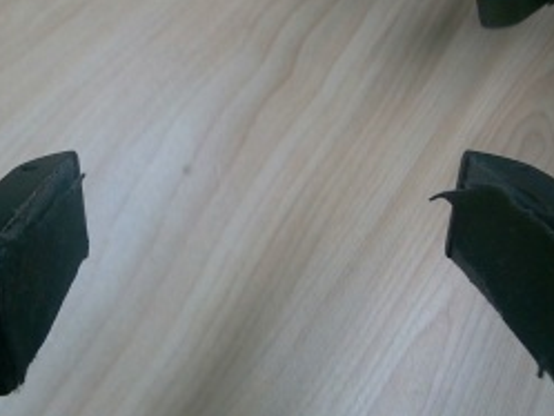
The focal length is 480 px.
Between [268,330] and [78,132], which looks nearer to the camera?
[268,330]

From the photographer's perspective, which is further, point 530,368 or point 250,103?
point 250,103

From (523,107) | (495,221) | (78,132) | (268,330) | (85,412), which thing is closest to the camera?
(495,221)

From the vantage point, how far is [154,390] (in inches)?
6.13

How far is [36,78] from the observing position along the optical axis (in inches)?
8.02

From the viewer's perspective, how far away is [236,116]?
212mm

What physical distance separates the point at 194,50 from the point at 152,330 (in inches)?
5.25

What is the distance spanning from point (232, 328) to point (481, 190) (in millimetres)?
103

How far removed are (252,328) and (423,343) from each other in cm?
6.2

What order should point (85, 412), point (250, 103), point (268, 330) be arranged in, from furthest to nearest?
1. point (250, 103)
2. point (268, 330)
3. point (85, 412)

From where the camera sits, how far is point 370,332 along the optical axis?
0.582 feet

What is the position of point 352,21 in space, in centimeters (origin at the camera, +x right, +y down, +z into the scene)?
(3.9, -9.8, 25.3)

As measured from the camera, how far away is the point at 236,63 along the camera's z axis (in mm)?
227

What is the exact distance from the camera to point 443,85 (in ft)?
0.79

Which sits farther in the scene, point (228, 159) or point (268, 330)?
point (228, 159)

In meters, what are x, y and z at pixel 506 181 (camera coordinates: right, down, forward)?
(0.040, -0.005, 0.089)

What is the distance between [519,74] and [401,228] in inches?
4.68

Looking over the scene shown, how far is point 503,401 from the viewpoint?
17.5 cm

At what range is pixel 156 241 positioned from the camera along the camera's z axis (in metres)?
0.18

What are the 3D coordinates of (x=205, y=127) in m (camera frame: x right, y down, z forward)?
(-0.031, -0.035, 0.206)

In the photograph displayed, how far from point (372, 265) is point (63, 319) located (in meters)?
0.11

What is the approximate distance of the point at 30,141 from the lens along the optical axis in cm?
18.9
